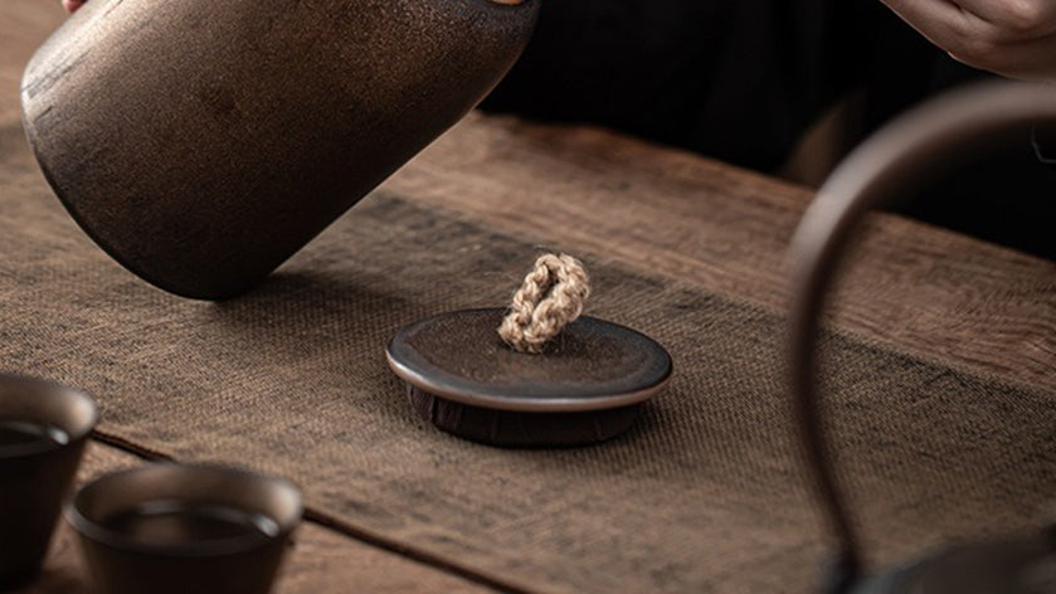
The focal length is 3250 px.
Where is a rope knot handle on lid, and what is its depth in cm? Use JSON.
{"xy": [545, 302], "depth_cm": 95.5}
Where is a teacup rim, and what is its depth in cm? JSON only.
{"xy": [184, 548], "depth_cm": 80.6}
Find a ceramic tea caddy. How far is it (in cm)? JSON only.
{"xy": [278, 48], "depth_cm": 97.9}
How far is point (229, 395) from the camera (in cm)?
97.5
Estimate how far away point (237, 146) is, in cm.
99.3
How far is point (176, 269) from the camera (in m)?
1.018
